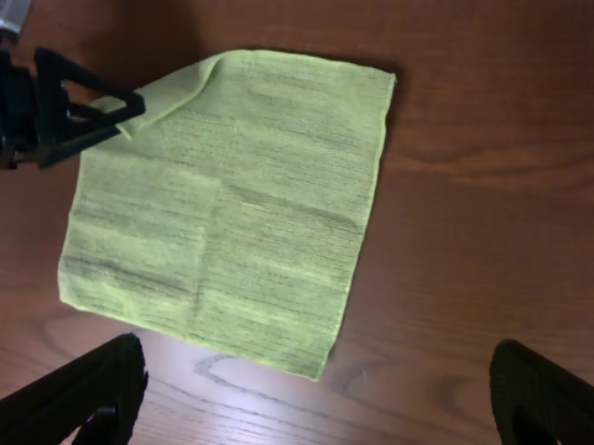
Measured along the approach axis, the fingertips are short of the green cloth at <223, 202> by 30 cm.
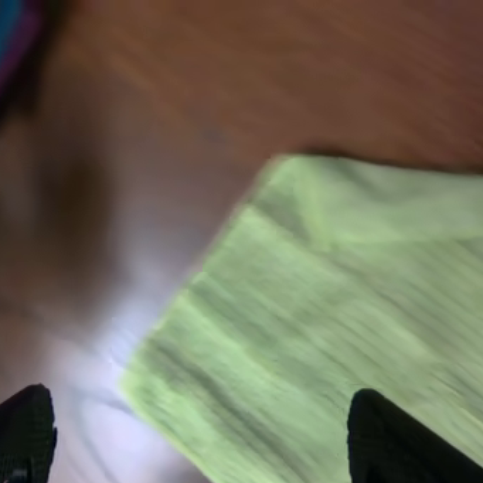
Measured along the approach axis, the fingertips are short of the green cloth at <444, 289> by 17 cm.
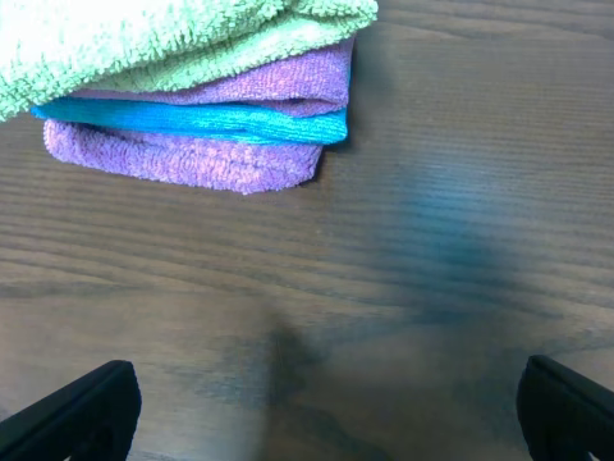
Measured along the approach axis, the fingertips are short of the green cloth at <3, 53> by 8 cm.
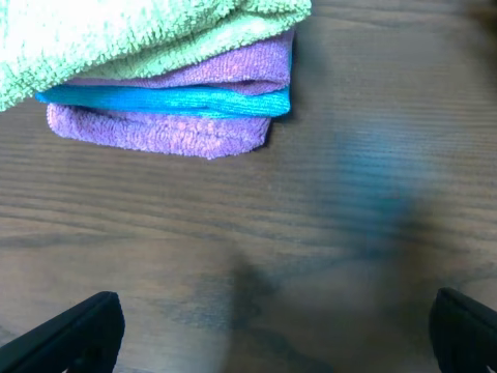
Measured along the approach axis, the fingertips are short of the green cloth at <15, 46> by 8 cm.
